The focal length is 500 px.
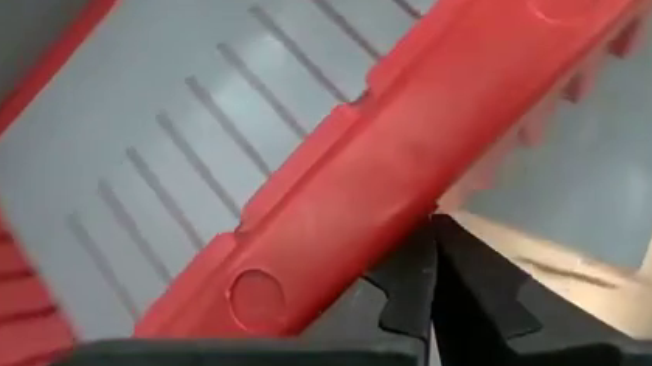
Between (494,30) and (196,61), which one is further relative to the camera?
(196,61)

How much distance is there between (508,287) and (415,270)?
14 mm

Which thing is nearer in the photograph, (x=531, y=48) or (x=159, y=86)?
(x=531, y=48)

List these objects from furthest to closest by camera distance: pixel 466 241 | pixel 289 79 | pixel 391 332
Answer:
pixel 289 79 > pixel 466 241 > pixel 391 332

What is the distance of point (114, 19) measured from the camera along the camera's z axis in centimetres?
28.1

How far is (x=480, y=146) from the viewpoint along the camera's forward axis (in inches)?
3.12

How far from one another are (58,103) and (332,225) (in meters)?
0.26

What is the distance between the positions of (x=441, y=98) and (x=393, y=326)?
3.7cm

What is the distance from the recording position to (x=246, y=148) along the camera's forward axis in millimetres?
253

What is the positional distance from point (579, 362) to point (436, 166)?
45 millimetres

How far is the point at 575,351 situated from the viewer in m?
0.04

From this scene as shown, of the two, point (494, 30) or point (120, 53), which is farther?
point (120, 53)

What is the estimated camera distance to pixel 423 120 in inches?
3.17

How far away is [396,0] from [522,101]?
0.17 metres

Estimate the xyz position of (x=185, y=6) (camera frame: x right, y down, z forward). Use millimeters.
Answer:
(-73, -93, 266)

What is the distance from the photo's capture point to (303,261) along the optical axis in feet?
0.29

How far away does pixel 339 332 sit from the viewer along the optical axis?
6.0cm

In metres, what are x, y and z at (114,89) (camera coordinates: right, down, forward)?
(-0.114, -0.052, 0.282)

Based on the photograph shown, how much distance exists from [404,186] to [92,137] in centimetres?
24.9

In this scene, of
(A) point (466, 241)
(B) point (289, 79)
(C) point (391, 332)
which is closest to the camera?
(C) point (391, 332)

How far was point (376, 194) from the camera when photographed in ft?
0.28

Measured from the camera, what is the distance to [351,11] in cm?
23.4

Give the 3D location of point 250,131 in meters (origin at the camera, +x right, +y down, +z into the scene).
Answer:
(-0.036, -0.026, 0.252)
